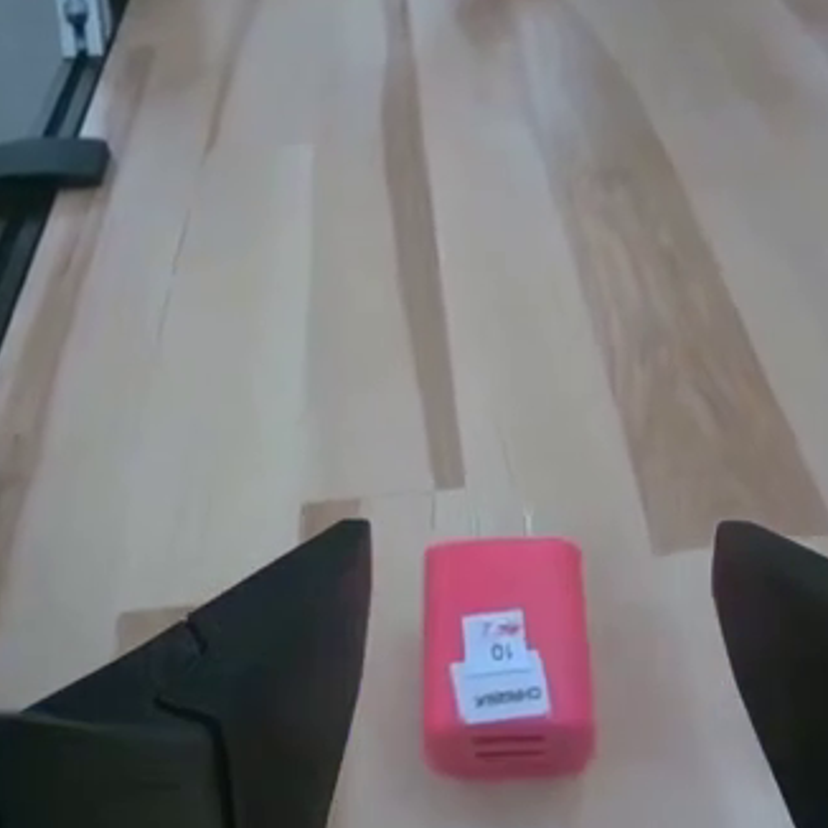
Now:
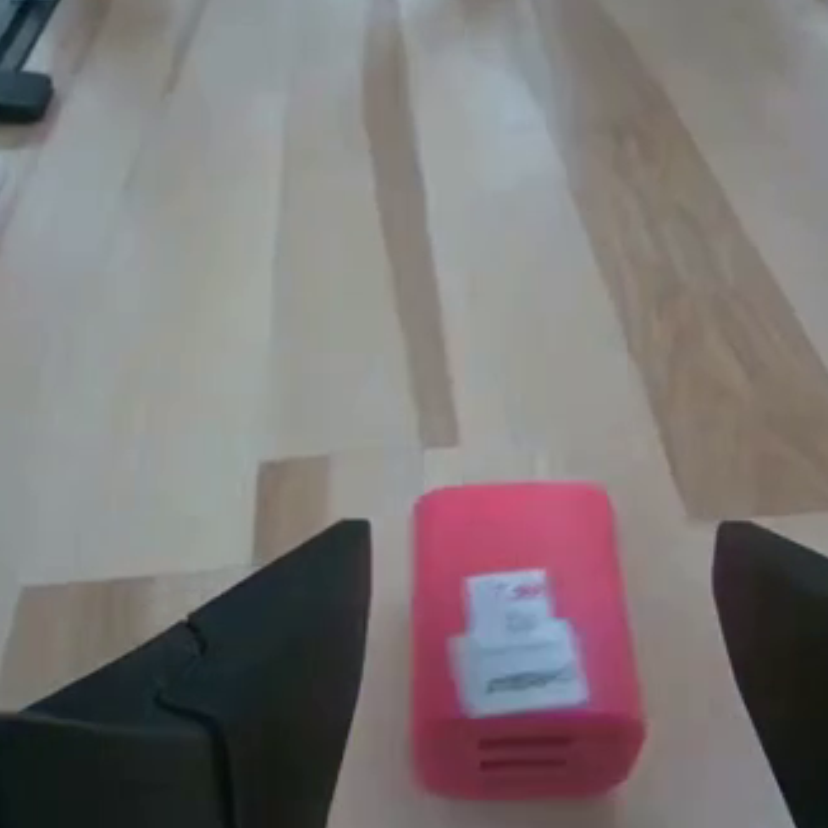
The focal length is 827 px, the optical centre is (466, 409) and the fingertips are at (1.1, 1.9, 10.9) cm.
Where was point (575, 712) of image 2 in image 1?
[543, 721]
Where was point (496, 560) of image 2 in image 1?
[486, 602]
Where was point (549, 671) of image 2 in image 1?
[524, 690]
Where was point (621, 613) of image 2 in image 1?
[582, 643]
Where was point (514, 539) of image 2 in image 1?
[500, 585]
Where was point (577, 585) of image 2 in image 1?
[547, 622]
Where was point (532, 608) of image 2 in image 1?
[511, 641]
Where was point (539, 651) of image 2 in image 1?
[517, 675]
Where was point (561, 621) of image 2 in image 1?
[533, 651]
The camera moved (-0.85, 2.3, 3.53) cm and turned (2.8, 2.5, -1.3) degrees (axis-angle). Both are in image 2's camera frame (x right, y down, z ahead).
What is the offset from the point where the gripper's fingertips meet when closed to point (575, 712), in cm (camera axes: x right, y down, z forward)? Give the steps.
Same point in image 1: (543, 721)
Lens distortion: small
Without the rotation = (543, 721) rotated by (-2.8, -2.5, 1.3) degrees = (500, 768)
Shift in x = 500 - 575 = -75 px
Pixels from centre = 500 - 466 = 34 px
Depth = (focal length * move right - pixels from centre * move ahead) / shift = (827 * (-0.85) - 34 * 3.53) / (-75) = (-702.95 - 120.02) / (-75) = -822.97 / (-75) = 11.0 cm
Right of the camera = (x - centre x) * depth / focal length = (575 - 466) * 11.0 / 827 = 1.4 cm
Down from the camera = (y - centre y) * depth / focal length = (712 - 409) * 11.0 / 827 = 4.0 cm
Offset = (right, down, depth) - fingertips = (1.4, 4.0, 11.0) - (1.1, 1.9, 10.9) = (0.3, 2.1, 0.1) cm
Would closing now pinch that exact spot? no
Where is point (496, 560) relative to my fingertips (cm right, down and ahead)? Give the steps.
Same point in image 1: (486, 602)
Lens distortion: small
Without the rotation = (486, 602) rotated by (-2.8, -2.5, 1.3) degrees = (445, 645)
Shift in y = 645 - 560 = 85 px
Pixels from centre = 645 - 409 = 236 px
Depth = (focal length * move down - pixels from centre * move ahead) / shift = (827 * 2.3 - 236 * 3.53) / 85 = (1902.1 - 833.08) / 85 = 1069.02 / 85 = 12.6 cm
Right of the camera = (x - centre x) * depth / focal length = (496 - 466) * 12.6 / 827 = 0.5 cm
Down from the camera = (y - centre y) * depth / focal length = (560 - 409) * 12.6 / 827 = 2.3 cm
Offset = (right, down, depth) - fingertips = (0.5, 2.3, 12.6) - (1.1, 1.9, 10.9) = (-0.6, 0.4, 1.7) cm
Would closing now pinch that exact spot? maybe
